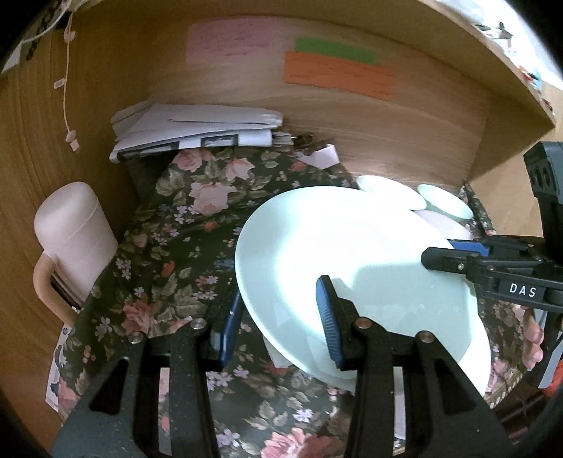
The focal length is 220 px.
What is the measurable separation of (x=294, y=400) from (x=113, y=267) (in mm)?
211

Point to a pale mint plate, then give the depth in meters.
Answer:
[355,254], 0.158 meters

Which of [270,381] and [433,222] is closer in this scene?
[270,381]

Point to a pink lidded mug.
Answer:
(70, 233)

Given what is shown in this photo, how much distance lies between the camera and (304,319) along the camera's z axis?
4.28 inches

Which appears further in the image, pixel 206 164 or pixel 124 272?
pixel 206 164

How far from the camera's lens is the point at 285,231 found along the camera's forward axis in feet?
0.51

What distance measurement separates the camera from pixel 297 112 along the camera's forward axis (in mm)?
349

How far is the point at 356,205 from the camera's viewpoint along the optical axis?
7.86 inches

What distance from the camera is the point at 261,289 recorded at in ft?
0.37

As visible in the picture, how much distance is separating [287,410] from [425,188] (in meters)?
0.49

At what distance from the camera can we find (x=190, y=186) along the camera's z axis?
256 millimetres

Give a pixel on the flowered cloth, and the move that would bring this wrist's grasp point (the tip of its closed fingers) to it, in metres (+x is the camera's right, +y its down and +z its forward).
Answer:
[183, 226], offset (-0.138, -0.036, 0.156)

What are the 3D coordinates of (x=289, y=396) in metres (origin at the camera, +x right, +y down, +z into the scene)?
(0.007, 0.142, 0.140)

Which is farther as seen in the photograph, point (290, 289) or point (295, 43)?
point (295, 43)

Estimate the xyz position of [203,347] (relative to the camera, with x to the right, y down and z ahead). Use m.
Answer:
(-0.028, 0.044, 0.067)

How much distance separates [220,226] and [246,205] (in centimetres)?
4.9

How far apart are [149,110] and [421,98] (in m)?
0.51

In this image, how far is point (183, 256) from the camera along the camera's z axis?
0.26m

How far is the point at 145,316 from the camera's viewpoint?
19.8cm
